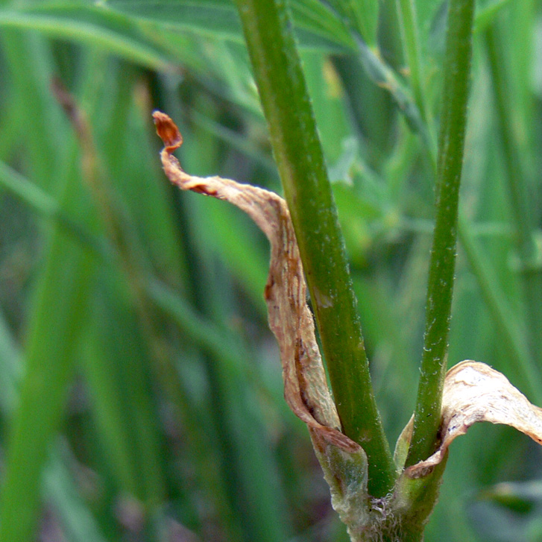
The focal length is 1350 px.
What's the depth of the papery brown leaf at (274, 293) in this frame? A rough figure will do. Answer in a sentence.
Measured from the camera, the papery brown leaf at (274, 293) is 11cm away.
